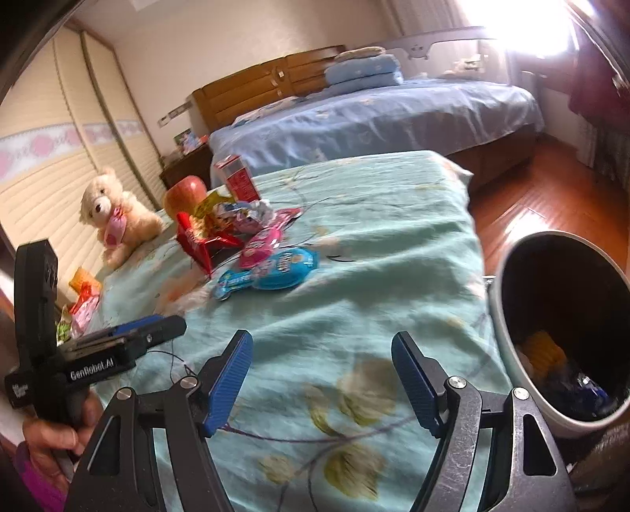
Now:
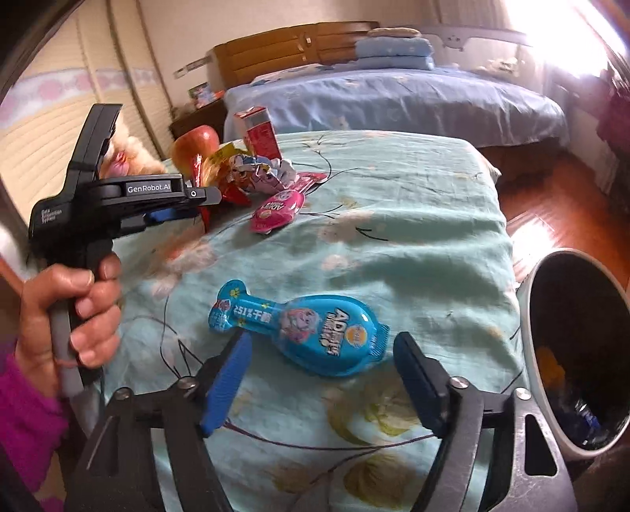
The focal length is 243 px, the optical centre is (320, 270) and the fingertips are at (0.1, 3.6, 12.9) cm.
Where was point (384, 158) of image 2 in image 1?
[352, 184]
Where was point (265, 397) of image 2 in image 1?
[256, 400]
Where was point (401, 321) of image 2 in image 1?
[366, 325]
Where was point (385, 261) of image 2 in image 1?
[349, 277]
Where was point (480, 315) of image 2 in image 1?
[440, 309]
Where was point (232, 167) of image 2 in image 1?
[217, 215]
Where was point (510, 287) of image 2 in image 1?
[473, 278]
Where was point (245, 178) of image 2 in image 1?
[229, 224]
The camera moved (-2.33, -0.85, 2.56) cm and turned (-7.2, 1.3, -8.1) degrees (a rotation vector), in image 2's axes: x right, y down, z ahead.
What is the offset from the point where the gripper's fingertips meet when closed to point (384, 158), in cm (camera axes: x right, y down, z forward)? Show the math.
Same point in image 1: (352, 184)
Lens distortion: too large to triangulate
Depth ≈ 25.6 cm
Right of the camera ≈ 7.5 cm
Down from the camera ≈ -13.1 cm
Offset = (right, down, depth) - fingertips = (7.5, -13.1, 25.6) - (0.1, 3.6, 12.9) = (7.4, -16.7, 12.7) cm
Between the fingers? no
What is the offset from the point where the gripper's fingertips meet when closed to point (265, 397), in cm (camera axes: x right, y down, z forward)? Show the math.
Same point in image 1: (256, 400)
Lens distortion: too large to triangulate
Depth ≈ 11.5 cm
Right of the camera ≈ -2.9 cm
Down from the camera ≈ 6.8 cm
Offset = (right, down, depth) - fingertips = (-2.9, 6.8, 11.5) - (0.1, 3.6, 12.9) = (-3.0, 3.2, -1.4) cm
Between the fingers? no
